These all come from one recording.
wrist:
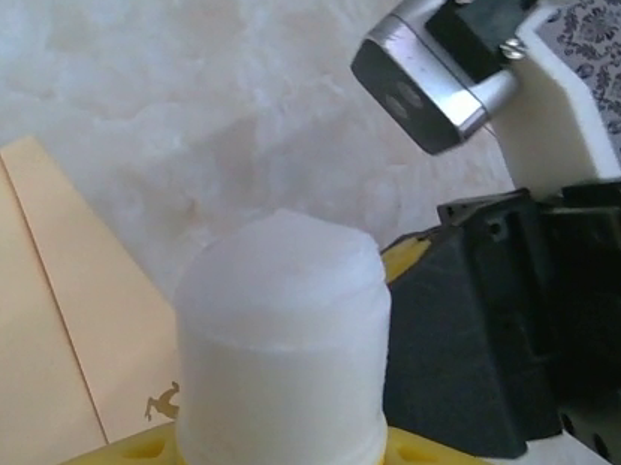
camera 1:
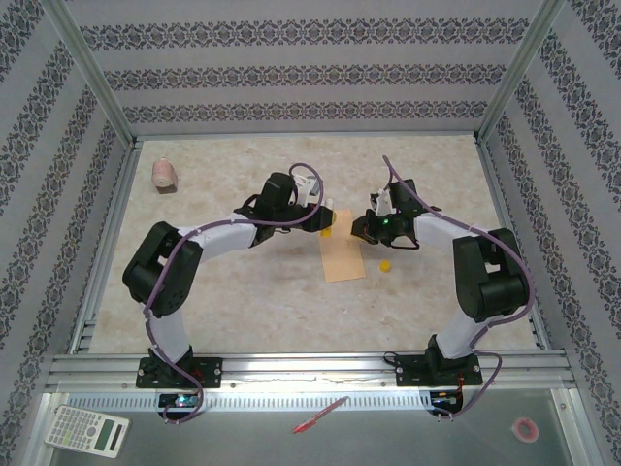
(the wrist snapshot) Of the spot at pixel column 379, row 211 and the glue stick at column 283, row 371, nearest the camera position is the glue stick at column 283, row 371.
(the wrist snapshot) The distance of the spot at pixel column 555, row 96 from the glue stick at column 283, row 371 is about 5.0 inches.
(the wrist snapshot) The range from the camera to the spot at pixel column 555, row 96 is 6.2 inches.
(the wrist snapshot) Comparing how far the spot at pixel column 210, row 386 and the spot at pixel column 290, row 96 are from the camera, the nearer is the spot at pixel column 210, row 386.
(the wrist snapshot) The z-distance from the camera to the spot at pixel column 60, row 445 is 7.1 inches.
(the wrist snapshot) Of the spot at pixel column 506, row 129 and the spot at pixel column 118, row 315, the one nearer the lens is the spot at pixel column 506, row 129.
